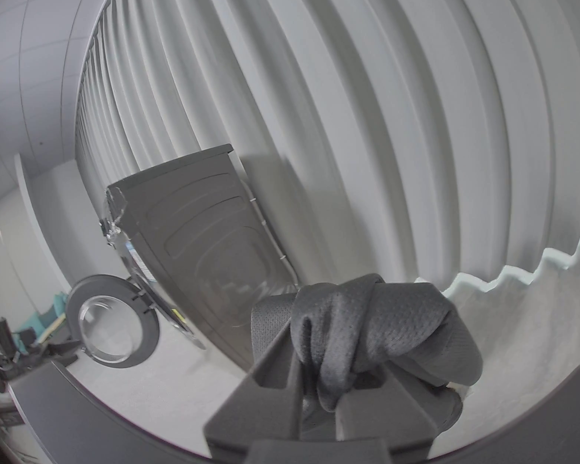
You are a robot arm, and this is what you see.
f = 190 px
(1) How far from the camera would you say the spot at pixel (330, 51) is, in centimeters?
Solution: 41.6 centimetres.
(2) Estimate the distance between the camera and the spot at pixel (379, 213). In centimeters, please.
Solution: The camera is 63.0 centimetres from the spot at pixel (379, 213).
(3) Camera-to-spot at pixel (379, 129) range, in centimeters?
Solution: Around 52.0 centimetres.
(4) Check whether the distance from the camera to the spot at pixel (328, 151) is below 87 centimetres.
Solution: Yes.
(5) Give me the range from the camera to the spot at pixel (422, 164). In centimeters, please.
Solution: It's roughly 48.3 centimetres from the lens.
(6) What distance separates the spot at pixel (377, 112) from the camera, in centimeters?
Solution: It's about 50.2 centimetres away.
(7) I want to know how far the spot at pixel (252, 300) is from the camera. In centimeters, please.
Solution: Maybe 62.4 centimetres.
